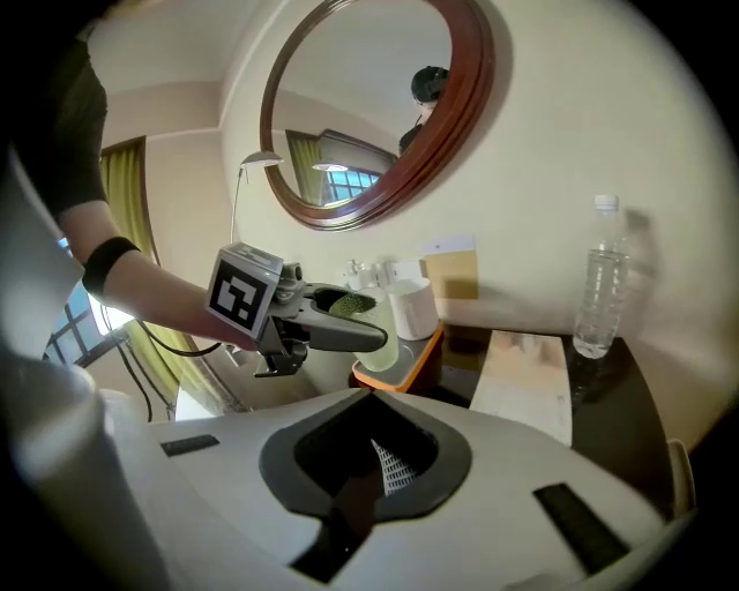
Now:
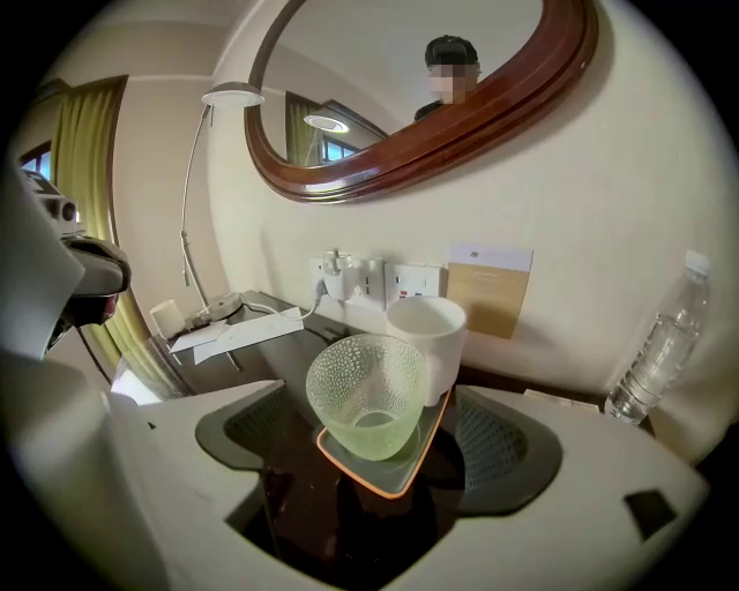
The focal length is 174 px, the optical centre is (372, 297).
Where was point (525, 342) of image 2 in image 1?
[489, 299]
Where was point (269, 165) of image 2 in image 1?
[295, 206]
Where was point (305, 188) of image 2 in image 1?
[326, 222]
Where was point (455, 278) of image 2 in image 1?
[430, 264]
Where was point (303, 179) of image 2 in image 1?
[323, 215]
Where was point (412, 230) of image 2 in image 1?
[399, 239]
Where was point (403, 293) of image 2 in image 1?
[400, 281]
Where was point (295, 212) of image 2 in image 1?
[320, 238]
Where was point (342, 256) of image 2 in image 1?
[357, 263]
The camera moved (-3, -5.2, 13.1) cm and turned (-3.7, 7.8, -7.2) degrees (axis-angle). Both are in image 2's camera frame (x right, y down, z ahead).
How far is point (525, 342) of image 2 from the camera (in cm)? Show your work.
In image 1: (489, 299)
Lens distortion: too large to triangulate
Estimated depth ~ 18.6 cm
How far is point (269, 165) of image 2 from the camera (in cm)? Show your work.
In image 1: (295, 206)
Lens distortion: too large to triangulate
Estimated depth ~ 31.0 cm
